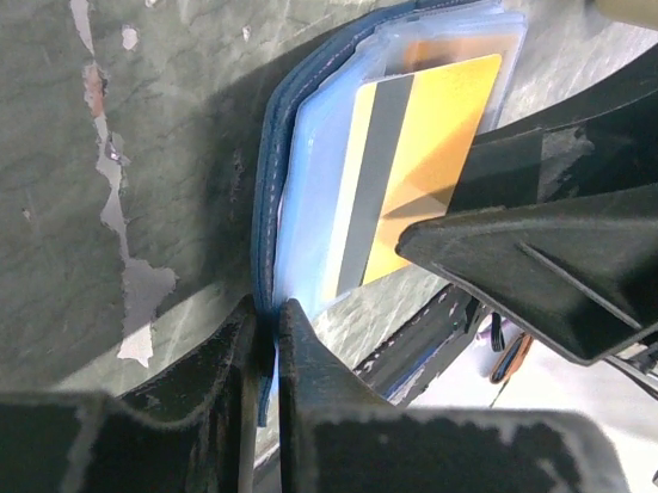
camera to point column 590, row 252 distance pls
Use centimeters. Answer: Estimated at 16.4 centimeters.
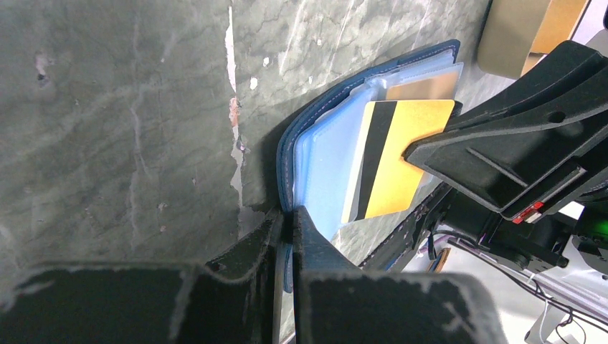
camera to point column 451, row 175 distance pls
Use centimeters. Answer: Estimated at 19.5 centimeters.
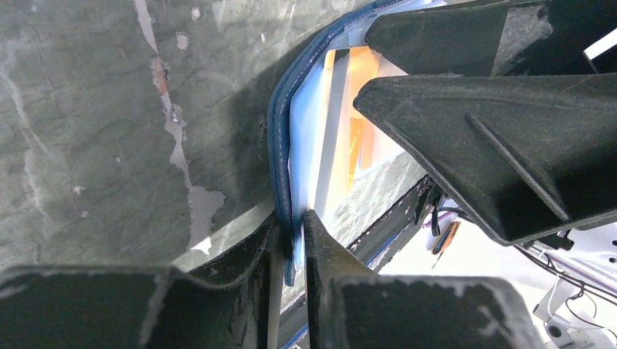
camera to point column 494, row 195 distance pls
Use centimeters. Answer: Estimated at 12.0 centimeters.
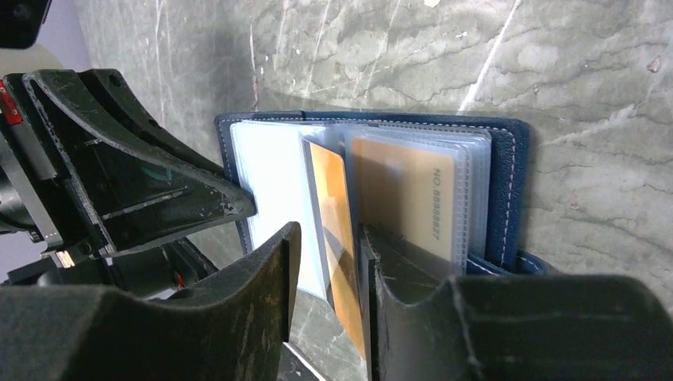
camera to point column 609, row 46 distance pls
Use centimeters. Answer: Estimated at 8.3 centimeters.
